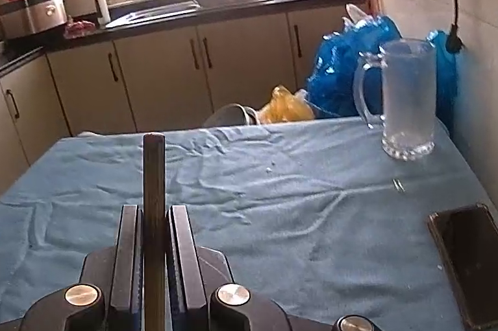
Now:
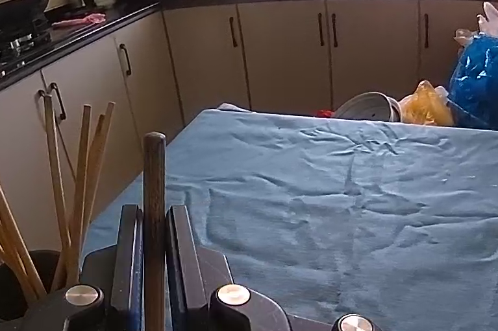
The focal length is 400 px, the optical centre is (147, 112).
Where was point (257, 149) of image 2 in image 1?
[99, 165]
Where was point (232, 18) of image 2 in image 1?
[111, 54]
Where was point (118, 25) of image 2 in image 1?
[3, 72]
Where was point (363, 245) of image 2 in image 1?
hidden
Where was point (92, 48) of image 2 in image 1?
out of view
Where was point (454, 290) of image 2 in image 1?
[263, 262]
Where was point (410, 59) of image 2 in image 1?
[286, 70]
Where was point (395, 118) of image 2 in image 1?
[253, 125]
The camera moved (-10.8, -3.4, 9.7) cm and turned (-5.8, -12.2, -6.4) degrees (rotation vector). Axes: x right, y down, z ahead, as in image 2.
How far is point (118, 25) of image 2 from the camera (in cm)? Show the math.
In image 1: (3, 72)
Lens distortion: too large to triangulate
Estimated depth ≈ 150.5 cm
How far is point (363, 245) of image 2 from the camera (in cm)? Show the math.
In image 1: hidden, so can't triangulate
Estimated depth ≈ 35.8 cm
